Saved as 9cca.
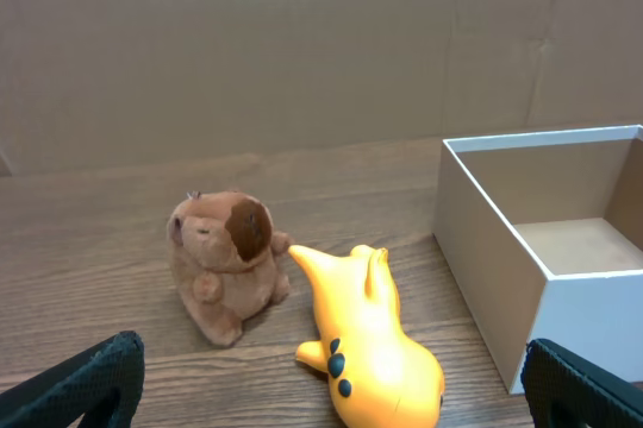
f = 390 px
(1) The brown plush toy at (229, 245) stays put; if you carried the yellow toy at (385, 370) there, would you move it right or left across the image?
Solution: left
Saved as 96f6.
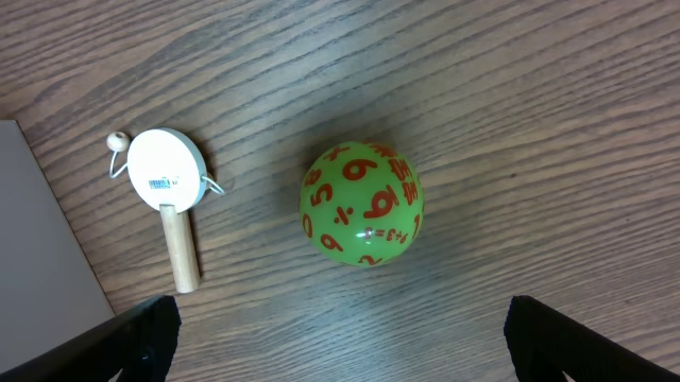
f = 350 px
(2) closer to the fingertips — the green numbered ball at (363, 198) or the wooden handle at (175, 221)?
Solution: the green numbered ball
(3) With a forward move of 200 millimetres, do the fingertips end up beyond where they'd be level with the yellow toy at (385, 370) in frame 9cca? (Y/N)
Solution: Y
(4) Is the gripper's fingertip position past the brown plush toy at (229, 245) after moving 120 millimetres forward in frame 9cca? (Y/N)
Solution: N
